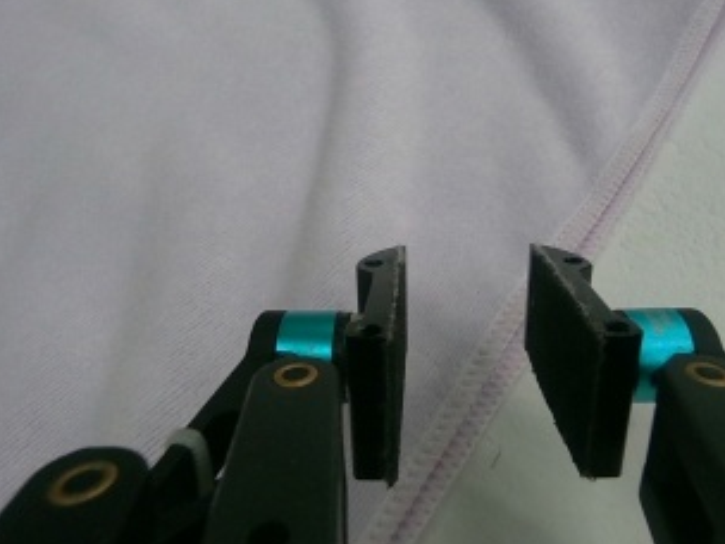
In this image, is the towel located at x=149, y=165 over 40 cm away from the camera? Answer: no
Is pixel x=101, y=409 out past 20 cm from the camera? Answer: no
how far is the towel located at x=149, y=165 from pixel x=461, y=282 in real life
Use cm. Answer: about 11.6 cm
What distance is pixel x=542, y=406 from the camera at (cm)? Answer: about 12.0 cm
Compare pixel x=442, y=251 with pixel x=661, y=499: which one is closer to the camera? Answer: pixel x=661, y=499
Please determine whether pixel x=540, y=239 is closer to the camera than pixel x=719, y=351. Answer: no
